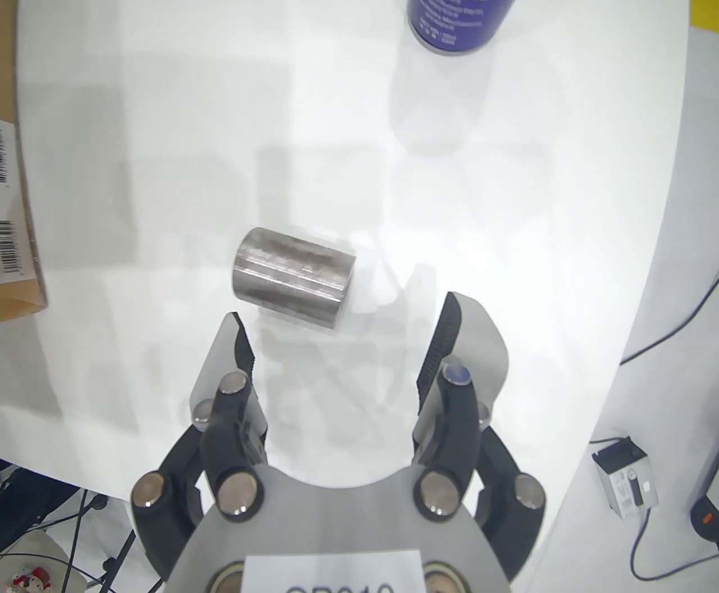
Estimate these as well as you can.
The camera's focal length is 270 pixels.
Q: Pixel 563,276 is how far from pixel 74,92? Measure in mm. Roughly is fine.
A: 295
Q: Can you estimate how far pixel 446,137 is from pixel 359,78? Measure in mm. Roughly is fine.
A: 51
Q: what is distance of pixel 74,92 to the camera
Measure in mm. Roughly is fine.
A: 140
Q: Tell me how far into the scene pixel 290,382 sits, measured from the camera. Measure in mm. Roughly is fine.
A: 169
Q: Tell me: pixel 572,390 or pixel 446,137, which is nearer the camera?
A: pixel 446,137
